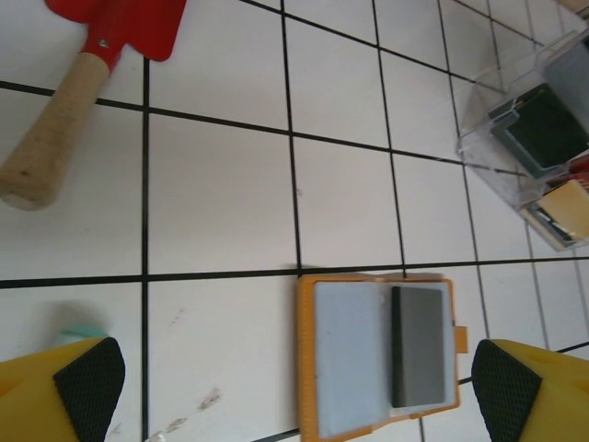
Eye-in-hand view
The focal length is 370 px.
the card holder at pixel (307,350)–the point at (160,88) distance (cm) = 18.6
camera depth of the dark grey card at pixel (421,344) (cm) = 27.4
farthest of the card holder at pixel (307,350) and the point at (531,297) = point at (531,297)
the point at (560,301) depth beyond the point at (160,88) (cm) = 18.9
